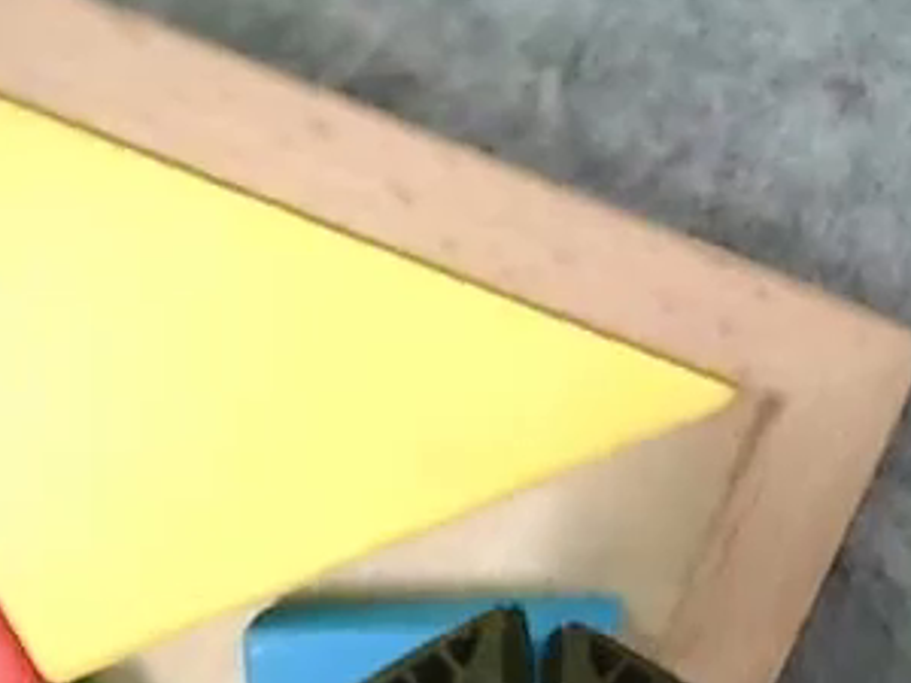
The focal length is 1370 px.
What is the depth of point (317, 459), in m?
0.126
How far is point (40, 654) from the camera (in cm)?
12.9
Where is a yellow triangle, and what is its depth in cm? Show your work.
Position in the image: (174, 396)
Edge pixels: (11, 619), (188, 173)
Apparent size = sqrt((188 - 11)**2 + (619 - 173)**2) = 480 px
Real size ~ 4.5 cm
Distance = focal length * real size / apparent size = 1370 * 4.5 / 480 = 12.8 cm
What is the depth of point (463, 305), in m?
0.123
